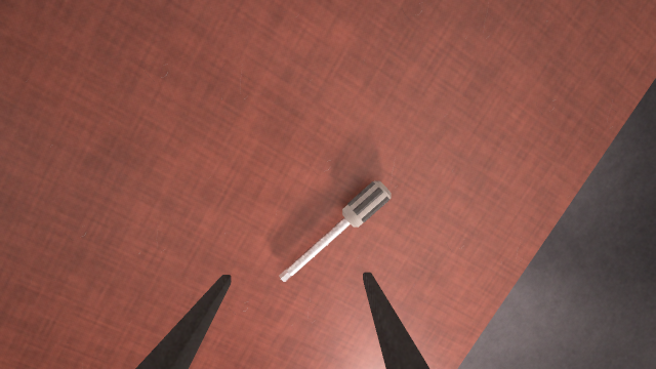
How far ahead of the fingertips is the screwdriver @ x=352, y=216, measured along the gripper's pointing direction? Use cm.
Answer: about 12.0 centimeters
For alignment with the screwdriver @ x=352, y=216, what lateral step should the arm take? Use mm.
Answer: right by 40 millimeters
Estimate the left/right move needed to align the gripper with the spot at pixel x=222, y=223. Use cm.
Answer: left by 8.0 centimeters
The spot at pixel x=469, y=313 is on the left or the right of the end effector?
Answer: right
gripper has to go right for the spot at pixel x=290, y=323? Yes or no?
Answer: no
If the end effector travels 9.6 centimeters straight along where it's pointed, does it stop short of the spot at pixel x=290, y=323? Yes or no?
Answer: yes
